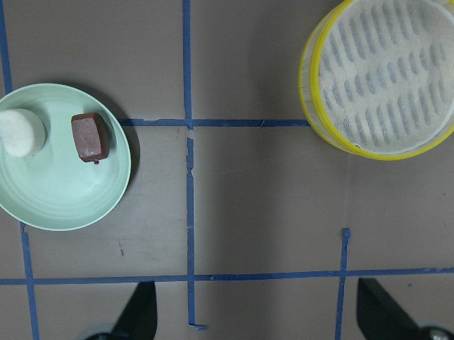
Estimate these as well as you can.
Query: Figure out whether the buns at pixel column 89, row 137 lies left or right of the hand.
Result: left
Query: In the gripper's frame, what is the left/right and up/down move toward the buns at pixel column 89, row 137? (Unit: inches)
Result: 7.6 in to the left, 2.8 in up
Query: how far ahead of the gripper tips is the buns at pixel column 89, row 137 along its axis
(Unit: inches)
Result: 10.6 in
